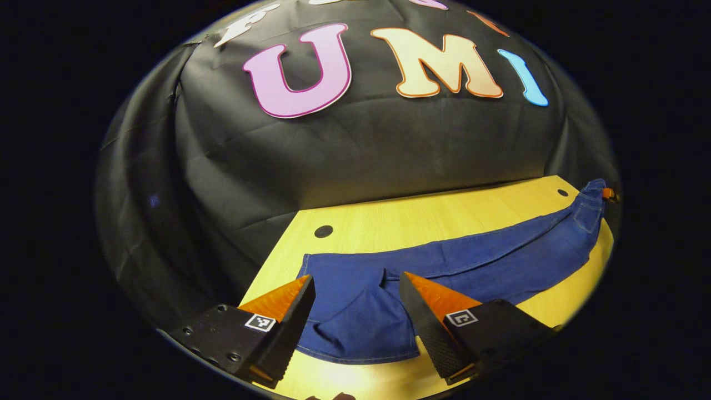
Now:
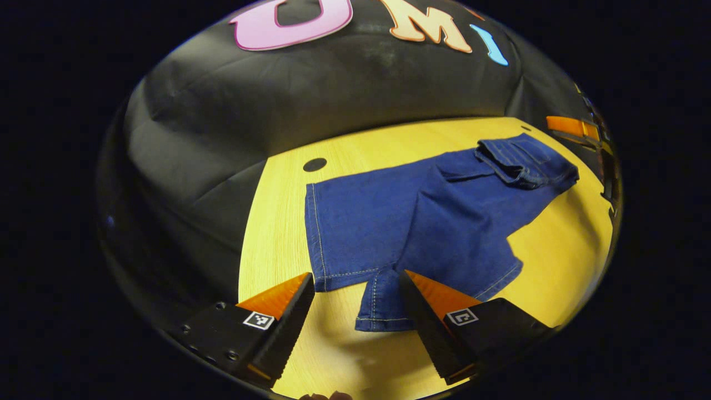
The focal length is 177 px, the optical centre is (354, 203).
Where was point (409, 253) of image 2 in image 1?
[331, 323]
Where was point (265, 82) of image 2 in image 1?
[289, 154]
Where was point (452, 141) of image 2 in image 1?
[450, 226]
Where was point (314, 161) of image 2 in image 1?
[324, 228]
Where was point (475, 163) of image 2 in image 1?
[449, 261]
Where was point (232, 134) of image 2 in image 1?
[267, 190]
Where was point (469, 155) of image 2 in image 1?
[455, 247]
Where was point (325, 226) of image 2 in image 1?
hidden
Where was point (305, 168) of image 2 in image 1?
[316, 232]
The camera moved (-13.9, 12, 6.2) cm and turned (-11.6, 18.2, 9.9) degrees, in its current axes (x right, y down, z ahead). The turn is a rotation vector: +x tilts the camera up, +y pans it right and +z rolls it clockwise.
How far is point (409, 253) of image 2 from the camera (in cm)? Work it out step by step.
Match in image 1: (331, 323)
Lens distortion: too large to triangulate
Depth by eye ≈ 18.6 cm
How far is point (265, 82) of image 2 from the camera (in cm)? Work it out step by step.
Match in image 1: (289, 154)
Lens distortion: too large to triangulate
Depth by eye ≈ 27.4 cm
